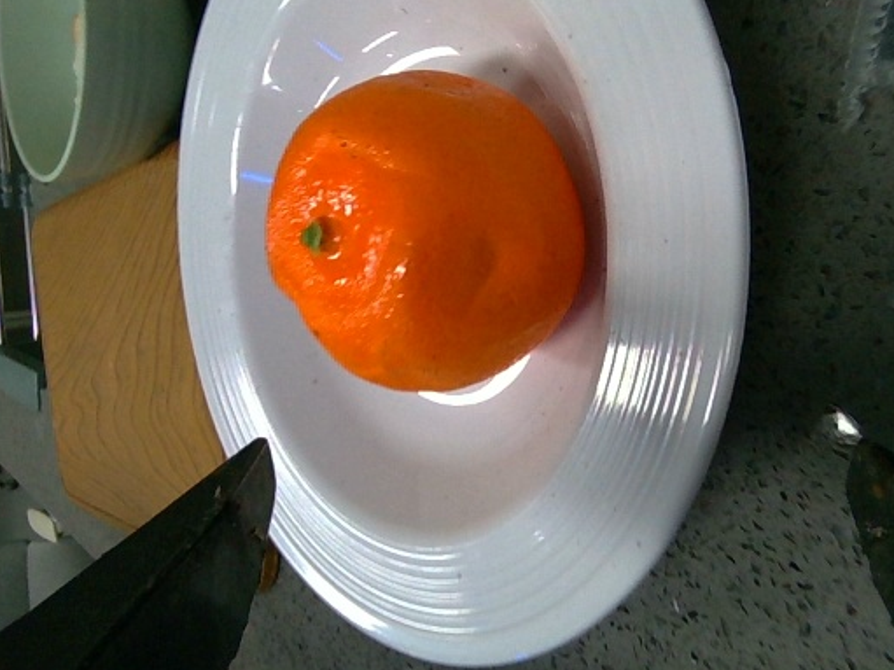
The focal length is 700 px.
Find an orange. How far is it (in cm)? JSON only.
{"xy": [427, 233], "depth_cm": 13.2}
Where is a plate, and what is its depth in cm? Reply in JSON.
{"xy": [474, 525], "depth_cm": 17.5}
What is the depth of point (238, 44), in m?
0.230
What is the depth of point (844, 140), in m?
0.133
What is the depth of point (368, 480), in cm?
21.1
